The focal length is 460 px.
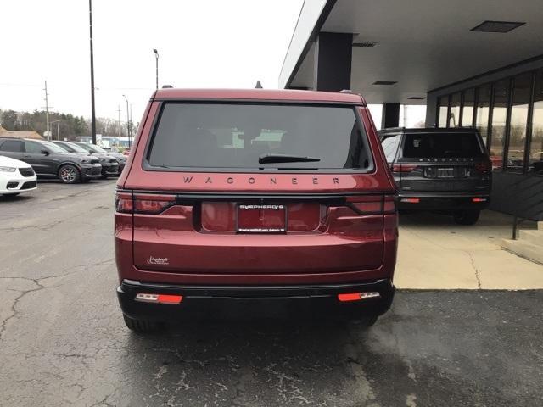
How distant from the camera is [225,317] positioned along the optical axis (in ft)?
9.11

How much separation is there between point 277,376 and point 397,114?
72.7ft

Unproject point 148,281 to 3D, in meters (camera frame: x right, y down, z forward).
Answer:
(-0.76, 0.48, 2.80)

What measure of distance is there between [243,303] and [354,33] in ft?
25.2

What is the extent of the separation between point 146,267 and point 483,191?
672 cm

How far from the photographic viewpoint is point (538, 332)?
12.8ft

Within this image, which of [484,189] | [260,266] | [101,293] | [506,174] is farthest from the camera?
[506,174]

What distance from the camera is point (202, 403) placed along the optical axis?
2764 mm

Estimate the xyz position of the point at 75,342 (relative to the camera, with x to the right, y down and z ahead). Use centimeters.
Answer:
(-153, 109, 357)

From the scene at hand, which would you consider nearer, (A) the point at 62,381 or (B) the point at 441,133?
(A) the point at 62,381

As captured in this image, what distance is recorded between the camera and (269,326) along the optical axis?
9.77 ft

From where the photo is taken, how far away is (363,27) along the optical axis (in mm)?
8594

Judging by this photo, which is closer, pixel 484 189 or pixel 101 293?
pixel 101 293

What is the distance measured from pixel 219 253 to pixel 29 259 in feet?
14.7

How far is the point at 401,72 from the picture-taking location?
13297 millimetres

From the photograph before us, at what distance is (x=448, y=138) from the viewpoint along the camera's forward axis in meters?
7.98

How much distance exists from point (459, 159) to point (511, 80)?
5.22 metres

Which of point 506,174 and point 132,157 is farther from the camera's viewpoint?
point 506,174

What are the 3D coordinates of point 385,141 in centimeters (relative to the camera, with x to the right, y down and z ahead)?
(216, -118, 864)

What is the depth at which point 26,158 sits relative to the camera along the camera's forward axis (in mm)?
16953

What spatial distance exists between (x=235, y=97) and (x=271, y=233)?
95 cm

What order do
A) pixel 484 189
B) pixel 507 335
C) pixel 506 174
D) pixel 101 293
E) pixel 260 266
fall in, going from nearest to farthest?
pixel 260 266 < pixel 507 335 < pixel 101 293 < pixel 484 189 < pixel 506 174

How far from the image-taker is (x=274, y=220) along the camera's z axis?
9.19ft
